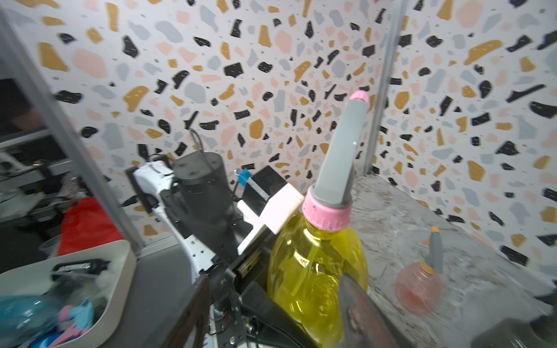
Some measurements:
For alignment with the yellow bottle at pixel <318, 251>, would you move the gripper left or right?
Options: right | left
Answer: right
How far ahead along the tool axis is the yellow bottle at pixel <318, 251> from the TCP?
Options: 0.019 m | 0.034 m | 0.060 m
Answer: 0.034 m
